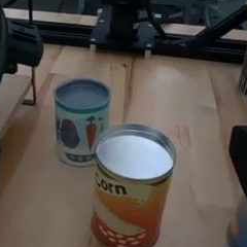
### Whats the length of the vegetable can at column 81, row 121
In mm, please.
Around 103 mm

### To pick up the vegetable can at column 81, row 121, how wide is it across in mm?
Around 59 mm

